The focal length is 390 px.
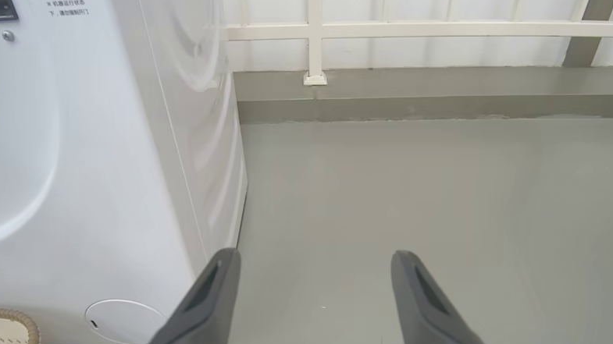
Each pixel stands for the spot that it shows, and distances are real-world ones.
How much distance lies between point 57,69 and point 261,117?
31.21 inches

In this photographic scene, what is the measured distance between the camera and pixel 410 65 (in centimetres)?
120.6

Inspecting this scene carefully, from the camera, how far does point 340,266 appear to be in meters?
0.653

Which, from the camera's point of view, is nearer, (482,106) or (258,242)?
(258,242)

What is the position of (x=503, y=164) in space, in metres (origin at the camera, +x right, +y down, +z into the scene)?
(0.453, -0.018, 0.884)

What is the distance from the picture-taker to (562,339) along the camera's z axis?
1.700 ft

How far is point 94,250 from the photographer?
40.8 cm

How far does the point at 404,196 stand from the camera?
31.72 inches

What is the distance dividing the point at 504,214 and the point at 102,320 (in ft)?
2.324

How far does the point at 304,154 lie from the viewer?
95.8 centimetres

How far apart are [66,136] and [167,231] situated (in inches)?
5.10

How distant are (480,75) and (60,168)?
1.134 m

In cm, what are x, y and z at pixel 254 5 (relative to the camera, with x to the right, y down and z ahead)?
(-13.8, -44.5, 104.8)

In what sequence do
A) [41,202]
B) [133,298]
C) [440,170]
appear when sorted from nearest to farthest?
[41,202]
[133,298]
[440,170]

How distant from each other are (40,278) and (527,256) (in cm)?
72.6

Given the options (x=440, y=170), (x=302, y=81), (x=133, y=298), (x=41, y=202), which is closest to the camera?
(x=41, y=202)

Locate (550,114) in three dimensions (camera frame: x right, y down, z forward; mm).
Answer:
(676, -160, 1069)

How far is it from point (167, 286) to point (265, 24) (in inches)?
31.66

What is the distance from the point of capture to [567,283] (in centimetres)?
60.0

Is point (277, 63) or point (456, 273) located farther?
point (277, 63)

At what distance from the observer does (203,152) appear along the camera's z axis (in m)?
0.487

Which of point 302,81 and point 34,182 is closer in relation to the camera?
point 34,182

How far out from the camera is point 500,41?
117.1cm
